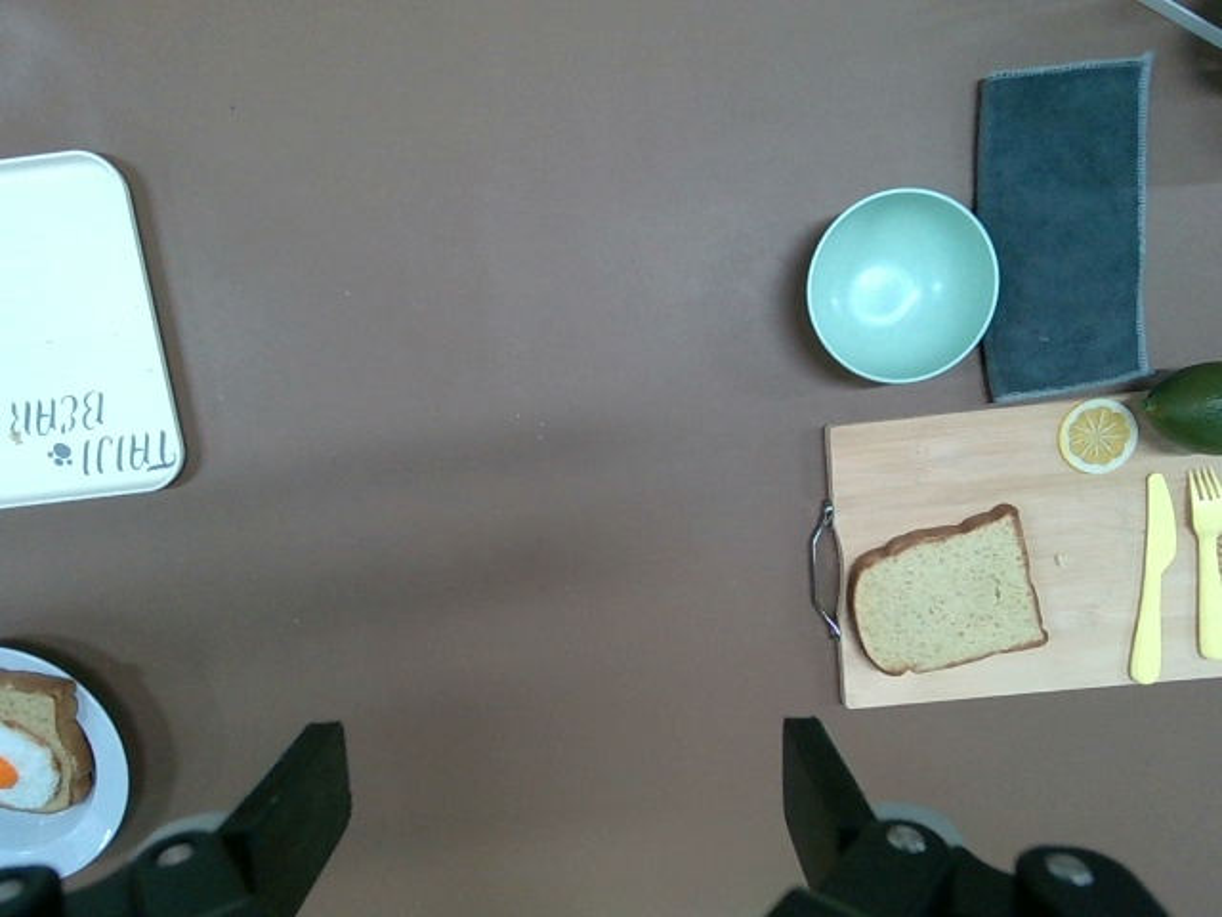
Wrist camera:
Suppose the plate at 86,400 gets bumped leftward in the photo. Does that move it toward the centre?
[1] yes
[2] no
[2]
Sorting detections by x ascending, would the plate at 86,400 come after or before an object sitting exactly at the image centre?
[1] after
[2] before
[2]
